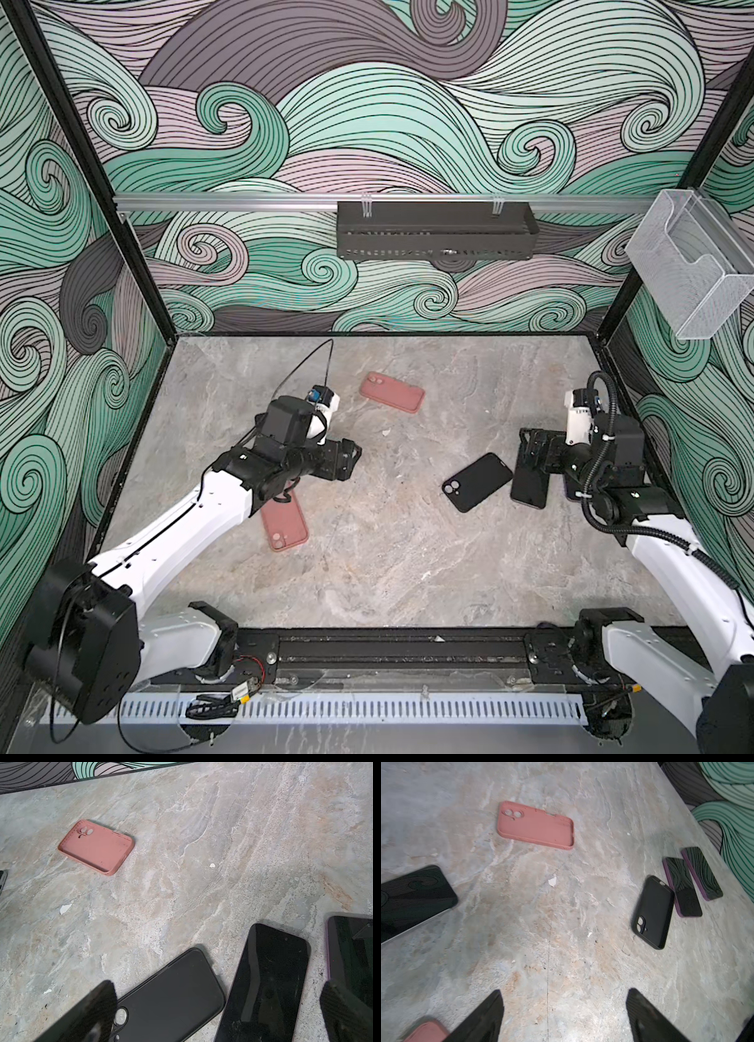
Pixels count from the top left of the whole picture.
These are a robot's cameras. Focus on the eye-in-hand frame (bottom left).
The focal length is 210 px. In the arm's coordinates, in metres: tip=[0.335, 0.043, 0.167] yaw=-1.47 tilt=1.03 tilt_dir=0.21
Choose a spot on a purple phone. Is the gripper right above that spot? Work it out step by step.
Purple phone: at (370, 968)
Going straight down, the gripper lands at: (239, 1003)
Gap right in the image ≈ 0.136 m
Gap up in the image ≈ 0.027 m
Image right, in the arm's axes = (cos(yaw), sin(yaw)) = (cos(-1.47), sin(-1.47)) = (0.101, -0.995)
Image up, in the arm's axes = (-sin(yaw), cos(yaw)) = (0.995, 0.101)
Move = gap right * image right + gap up * image up = 0.136 * (0.101, -0.995) + 0.027 * (0.995, 0.101) = (0.041, -0.133) m
Target = tip + move = (0.335, 0.043) + (0.041, -0.133) = (0.376, -0.090) m
Length of the move = sqrt(0.041^2 + (-0.133)^2) = 0.139 m
Lined up (within 0.02 m)? 0.139 >= 0.02, so no
